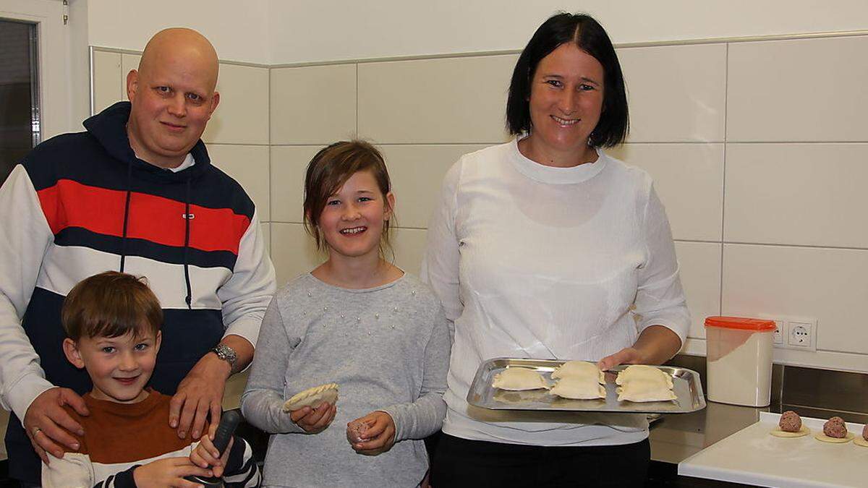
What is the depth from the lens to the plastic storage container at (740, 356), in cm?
223.0
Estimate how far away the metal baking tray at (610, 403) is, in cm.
153.8
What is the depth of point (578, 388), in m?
1.517
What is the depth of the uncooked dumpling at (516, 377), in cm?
156.2
